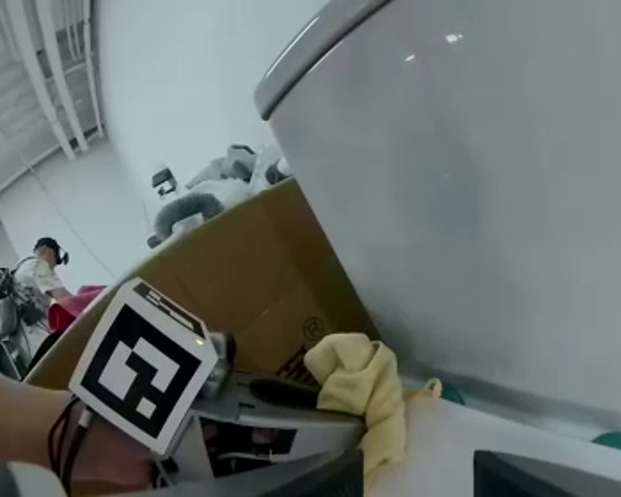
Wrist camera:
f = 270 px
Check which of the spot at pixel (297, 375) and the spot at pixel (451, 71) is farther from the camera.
Farther: the spot at pixel (297, 375)
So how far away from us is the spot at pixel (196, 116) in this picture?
Estimated at 94.4 centimetres.
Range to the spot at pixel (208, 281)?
Approximately 31.9 centimetres.
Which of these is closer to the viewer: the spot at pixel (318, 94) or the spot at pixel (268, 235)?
It's the spot at pixel (318, 94).
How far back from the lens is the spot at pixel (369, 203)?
That's 19.6 centimetres.
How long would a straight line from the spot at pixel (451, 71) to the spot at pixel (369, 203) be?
Estimated: 10.3 centimetres.
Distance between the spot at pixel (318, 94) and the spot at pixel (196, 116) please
They're about 92.4 centimetres apart.
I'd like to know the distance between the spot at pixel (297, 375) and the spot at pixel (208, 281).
I'd say 16.8 centimetres.
